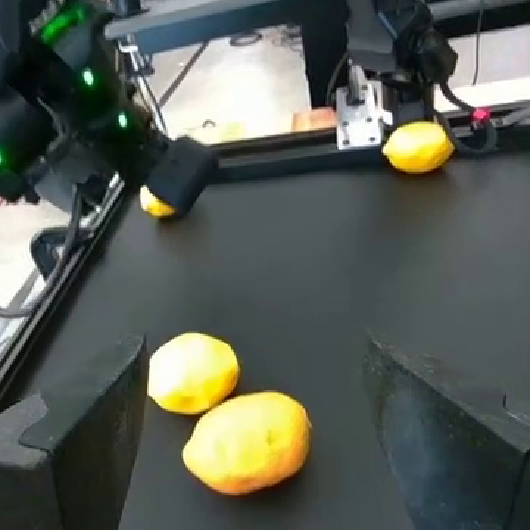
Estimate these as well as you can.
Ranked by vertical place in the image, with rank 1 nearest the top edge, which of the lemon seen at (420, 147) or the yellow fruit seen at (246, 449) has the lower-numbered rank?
the lemon

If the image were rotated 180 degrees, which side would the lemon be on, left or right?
left

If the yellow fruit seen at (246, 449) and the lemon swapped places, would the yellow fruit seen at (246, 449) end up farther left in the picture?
no

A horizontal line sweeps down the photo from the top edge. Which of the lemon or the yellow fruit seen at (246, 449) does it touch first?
the lemon

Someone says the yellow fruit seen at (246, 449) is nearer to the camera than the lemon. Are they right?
yes

